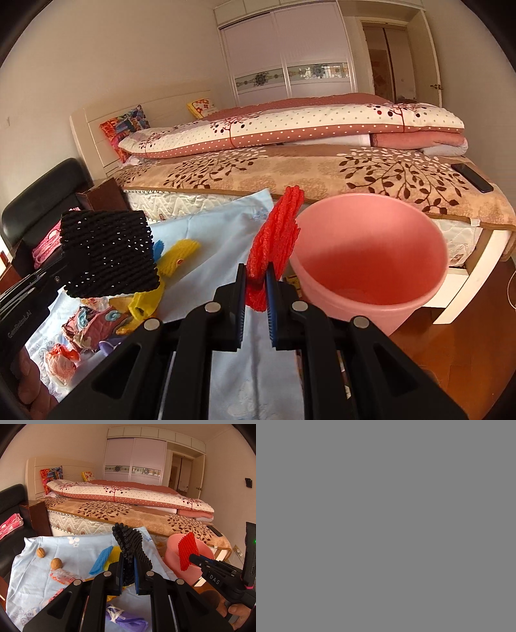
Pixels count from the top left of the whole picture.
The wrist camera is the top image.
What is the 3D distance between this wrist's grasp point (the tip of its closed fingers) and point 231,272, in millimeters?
141

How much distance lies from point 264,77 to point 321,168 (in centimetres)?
254.9

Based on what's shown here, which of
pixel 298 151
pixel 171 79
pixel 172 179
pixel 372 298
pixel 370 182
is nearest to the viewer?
pixel 372 298

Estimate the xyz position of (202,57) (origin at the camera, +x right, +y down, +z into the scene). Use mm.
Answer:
(-686, -2062, 1851)

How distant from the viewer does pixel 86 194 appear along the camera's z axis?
26.65 inches

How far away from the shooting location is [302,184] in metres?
0.444

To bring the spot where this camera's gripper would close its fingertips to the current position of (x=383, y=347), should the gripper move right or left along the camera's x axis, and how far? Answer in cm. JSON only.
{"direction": "right", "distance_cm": 4.4}

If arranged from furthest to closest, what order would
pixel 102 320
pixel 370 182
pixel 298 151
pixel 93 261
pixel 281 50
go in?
pixel 281 50
pixel 298 151
pixel 370 182
pixel 102 320
pixel 93 261

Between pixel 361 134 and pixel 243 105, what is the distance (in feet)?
8.604

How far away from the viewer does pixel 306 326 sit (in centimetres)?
6.5

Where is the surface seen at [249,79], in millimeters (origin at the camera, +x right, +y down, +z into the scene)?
(-89, -2010, 2335)

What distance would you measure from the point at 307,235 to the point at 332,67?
2.542 m

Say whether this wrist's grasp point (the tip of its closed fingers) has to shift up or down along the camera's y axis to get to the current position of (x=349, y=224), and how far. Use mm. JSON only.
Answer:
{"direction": "up", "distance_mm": 27}

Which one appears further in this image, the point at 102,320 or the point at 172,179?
the point at 172,179

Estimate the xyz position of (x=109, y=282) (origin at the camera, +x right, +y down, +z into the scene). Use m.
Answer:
(-0.126, 0.054, 0.129)

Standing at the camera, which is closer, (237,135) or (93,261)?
(93,261)

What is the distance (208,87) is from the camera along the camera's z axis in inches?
80.07

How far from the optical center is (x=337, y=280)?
1.240 ft

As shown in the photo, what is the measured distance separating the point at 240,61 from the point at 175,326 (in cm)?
317.7

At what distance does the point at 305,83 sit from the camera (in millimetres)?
2061

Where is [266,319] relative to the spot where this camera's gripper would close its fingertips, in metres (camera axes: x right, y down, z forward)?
(0.010, 0.068, 0.060)

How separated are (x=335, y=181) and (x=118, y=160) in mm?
1522

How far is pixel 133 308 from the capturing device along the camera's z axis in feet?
0.594

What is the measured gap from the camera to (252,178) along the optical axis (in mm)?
513

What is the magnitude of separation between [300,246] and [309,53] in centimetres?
266.3

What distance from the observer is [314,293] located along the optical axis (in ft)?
0.592
